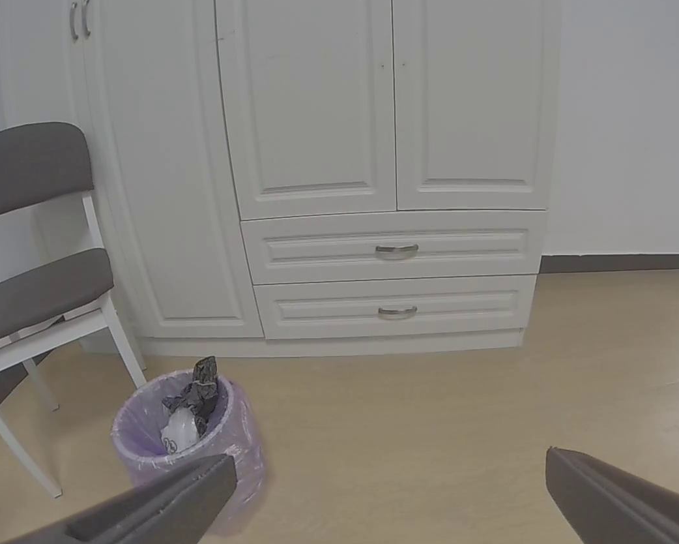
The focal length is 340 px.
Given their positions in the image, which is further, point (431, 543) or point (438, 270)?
point (438, 270)

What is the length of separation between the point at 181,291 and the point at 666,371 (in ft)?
4.990

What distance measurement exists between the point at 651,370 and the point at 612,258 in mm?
803

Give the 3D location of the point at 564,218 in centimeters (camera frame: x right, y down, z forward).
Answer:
(98.1, -24.6, 128.2)

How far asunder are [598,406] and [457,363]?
0.420 metres

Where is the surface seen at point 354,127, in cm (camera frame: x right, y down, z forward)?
(2.9, -33.1, 74.8)

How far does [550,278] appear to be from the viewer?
1386mm

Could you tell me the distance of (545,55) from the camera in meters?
0.618

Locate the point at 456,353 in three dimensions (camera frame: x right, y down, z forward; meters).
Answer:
(0.360, 0.253, 0.986)

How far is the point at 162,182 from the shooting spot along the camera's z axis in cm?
84.1

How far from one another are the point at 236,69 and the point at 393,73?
1.177ft

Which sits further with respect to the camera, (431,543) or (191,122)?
(191,122)

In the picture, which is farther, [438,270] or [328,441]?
[438,270]

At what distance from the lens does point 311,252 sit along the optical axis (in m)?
0.886

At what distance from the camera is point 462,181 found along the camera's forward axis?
771mm

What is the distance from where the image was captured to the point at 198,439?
571 mm

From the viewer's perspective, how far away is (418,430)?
0.736 meters

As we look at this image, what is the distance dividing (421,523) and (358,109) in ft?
2.855

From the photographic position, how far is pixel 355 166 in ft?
2.578

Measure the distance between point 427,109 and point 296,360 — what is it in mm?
796

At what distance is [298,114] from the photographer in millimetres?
747

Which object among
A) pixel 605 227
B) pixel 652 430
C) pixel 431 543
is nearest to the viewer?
pixel 431 543

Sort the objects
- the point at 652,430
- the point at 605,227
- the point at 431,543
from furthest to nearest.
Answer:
the point at 605,227 > the point at 652,430 > the point at 431,543
